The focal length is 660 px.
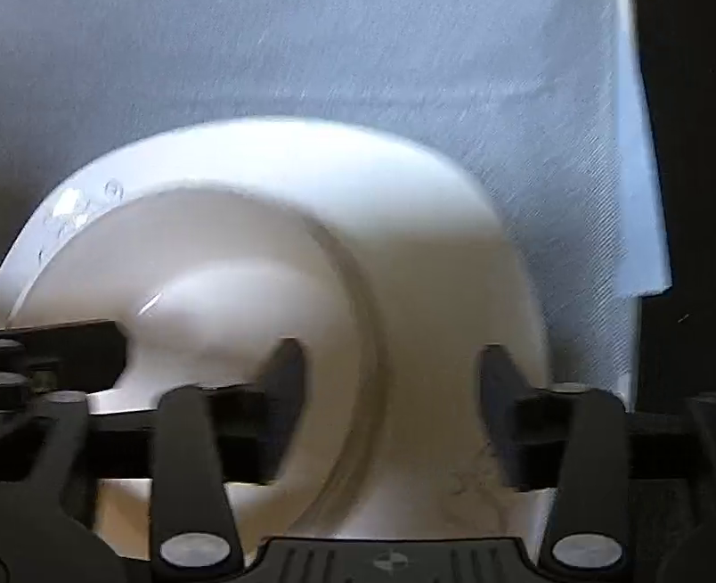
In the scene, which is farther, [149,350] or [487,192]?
[487,192]

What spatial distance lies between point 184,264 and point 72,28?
0.241 meters

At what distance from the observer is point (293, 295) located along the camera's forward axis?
185mm

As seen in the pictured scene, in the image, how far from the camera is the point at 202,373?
0.191m

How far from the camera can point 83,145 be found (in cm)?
31.3

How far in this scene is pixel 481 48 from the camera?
0.919ft

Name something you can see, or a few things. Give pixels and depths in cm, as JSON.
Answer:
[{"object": "black stove", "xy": [712, 103], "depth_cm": 24.9}]

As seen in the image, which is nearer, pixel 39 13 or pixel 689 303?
pixel 689 303

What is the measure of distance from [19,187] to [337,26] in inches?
7.18

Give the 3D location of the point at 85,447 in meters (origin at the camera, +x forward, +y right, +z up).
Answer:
(0.084, -0.037, -0.022)

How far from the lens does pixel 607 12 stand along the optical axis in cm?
26.9

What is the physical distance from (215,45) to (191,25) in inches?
0.99

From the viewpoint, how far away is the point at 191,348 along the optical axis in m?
0.195

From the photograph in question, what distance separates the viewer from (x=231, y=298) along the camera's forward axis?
195 millimetres

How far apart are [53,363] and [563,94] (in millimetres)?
214

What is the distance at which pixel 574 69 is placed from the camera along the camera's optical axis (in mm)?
262

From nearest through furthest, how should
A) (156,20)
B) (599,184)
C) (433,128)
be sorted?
1. (599,184)
2. (433,128)
3. (156,20)

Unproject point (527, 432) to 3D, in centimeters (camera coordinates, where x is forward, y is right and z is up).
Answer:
(9.6, 2.5, -2.1)
